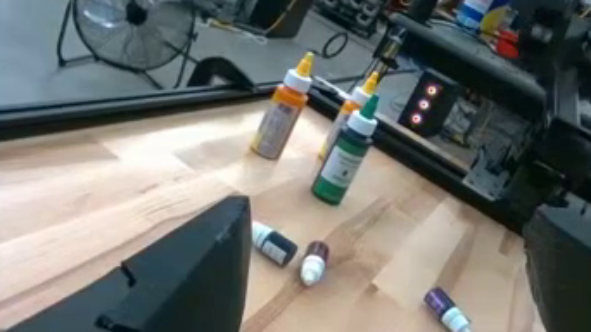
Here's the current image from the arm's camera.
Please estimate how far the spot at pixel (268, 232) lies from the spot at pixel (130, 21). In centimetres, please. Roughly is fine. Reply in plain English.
The estimated distance from the spot at pixel (130, 21) to the spot at pixel (268, 232) is 252 centimetres.

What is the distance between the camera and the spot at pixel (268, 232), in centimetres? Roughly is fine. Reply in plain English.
The range from the camera to the spot at pixel (268, 232) is 46 centimetres.

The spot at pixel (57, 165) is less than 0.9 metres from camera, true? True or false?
true

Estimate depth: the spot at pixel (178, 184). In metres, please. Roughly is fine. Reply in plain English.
The distance between the lens and the spot at pixel (178, 184) is 0.49 metres.

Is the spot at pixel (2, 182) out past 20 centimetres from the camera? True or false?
true

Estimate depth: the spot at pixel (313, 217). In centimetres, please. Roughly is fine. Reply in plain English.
The camera sees the spot at pixel (313, 217) at a depth of 56 centimetres.

